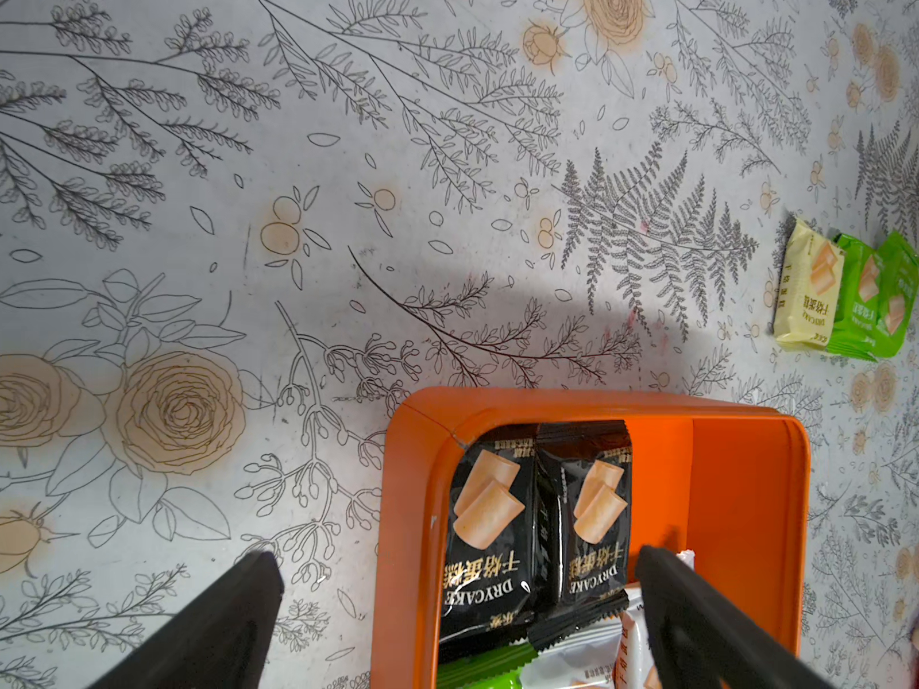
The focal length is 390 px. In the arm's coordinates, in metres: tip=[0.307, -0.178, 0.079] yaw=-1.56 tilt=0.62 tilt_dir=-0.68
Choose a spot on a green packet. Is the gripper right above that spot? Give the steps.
Green packet: at (491, 668)
Where the gripper would land: (428, 538)
Offset right in the image ≈ 0.032 m
Offset up in the image ≈ -0.060 m
Image right, in the arm's axes = (cos(yaw), sin(yaw)) = (cos(-1.56), sin(-1.56)) = (0.011, -1.000)
Image up, in the arm's axes = (-sin(yaw), cos(yaw)) = (1.000, 0.011)
Move = offset right * image right + offset up * image up = 0.032 * (0.011, -1.000) + (-0.060) * (1.000, 0.011) = (-0.060, -0.033) m
Target = tip + move = (0.307, -0.178) + (-0.060, -0.033) = (0.247, -0.211) m
Distance to move = sqrt((-0.060)^2 + (-0.033)^2) = 0.068 m
Lined up (within 0.02 m)? 0.068 >= 0.02, so no
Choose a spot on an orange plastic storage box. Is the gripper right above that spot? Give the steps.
Orange plastic storage box: at (721, 472)
Where the gripper would land: (428, 538)
Offset right in the image ≈ 0.186 m
Offset up in the image ≈ -0.017 m, after correcting for the viewing angle (in raw pixels, the point is above the landing spot)
Image right, in the arm's axes = (cos(yaw), sin(yaw)) = (cos(-1.56), sin(-1.56)) = (0.011, -1.000)
Image up, in the arm's axes = (-sin(yaw), cos(yaw)) = (1.000, 0.011)
Move = offset right * image right + offset up * image up = 0.186 * (0.011, -1.000) + (-0.017) * (1.000, 0.011) = (-0.015, -0.186) m
Target = tip + move = (0.307, -0.178) + (-0.015, -0.186) = (0.292, -0.364) m
Distance to move = sqrt((-0.015)^2 + (-0.186)^2) = 0.187 m
Lined up (within 0.02 m)? 0.187 >= 0.02, so no
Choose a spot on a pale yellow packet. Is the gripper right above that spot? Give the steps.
Pale yellow packet: at (801, 321)
Where the gripper would land: (428, 538)
Offset right in the image ≈ 0.273 m
Offset up in the image ≈ 0.063 m
Image right, in the arm's axes = (cos(yaw), sin(yaw)) = (cos(-1.56), sin(-1.56)) = (0.011, -1.000)
Image up, in the arm's axes = (-sin(yaw), cos(yaw)) = (1.000, 0.011)
Move = offset right * image right + offset up * image up = 0.273 * (0.011, -1.000) + 0.063 * (1.000, 0.011) = (0.066, -0.272) m
Target = tip + move = (0.307, -0.178) + (0.066, -0.272) = (0.373, -0.450) m
Distance to move = sqrt(0.066^2 + (-0.272)^2) = 0.280 m
Lined up (within 0.02 m)? 0.280 >= 0.02, so no
